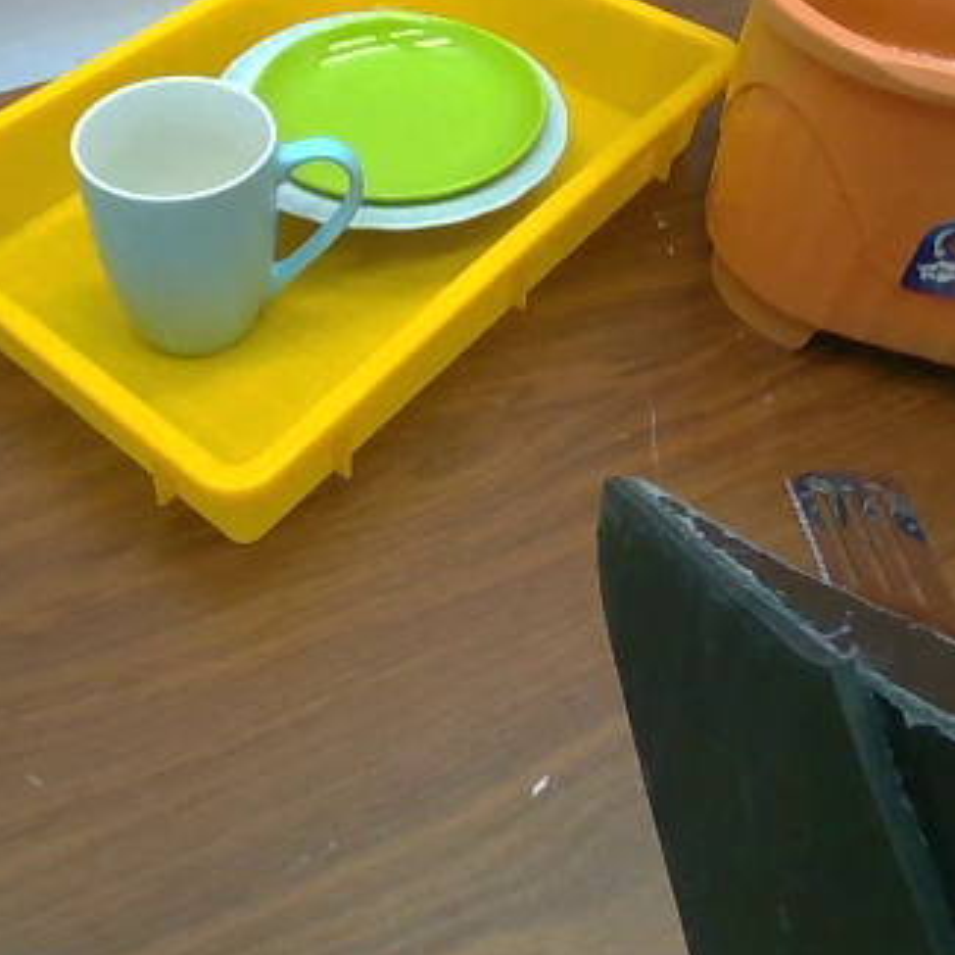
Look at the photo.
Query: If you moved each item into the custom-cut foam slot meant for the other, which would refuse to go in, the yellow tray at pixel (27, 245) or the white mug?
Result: the yellow tray
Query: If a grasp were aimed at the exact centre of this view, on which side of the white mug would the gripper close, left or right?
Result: right
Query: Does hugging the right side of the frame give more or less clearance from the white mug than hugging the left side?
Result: more
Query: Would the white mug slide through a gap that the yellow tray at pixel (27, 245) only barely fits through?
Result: yes
